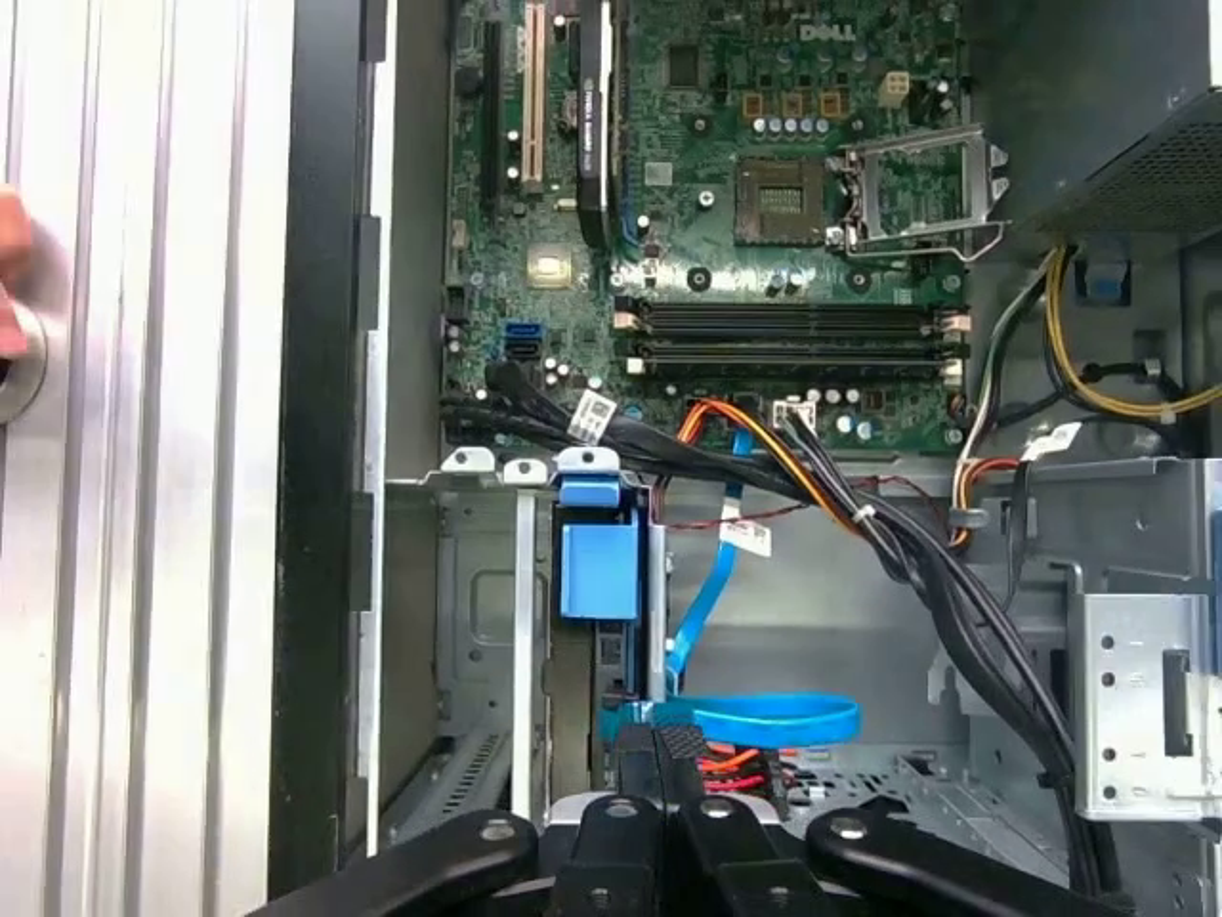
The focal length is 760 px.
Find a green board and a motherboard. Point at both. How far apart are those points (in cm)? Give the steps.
Green board: at (711, 71), depth ≈ 36.2 cm
Motherboard: at (701, 190), depth ≈ 36.0 cm
Offset across the image ≈ 5.9 cm
Depth offset = 36.2 − 36.0 = 0.2 cm
Distance = √(offset across the image² + depth offset²) = √(5.9² + 0.2²) = 5.9 cm
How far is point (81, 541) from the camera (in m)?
0.381
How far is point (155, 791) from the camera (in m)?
0.374
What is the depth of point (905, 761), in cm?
33.8
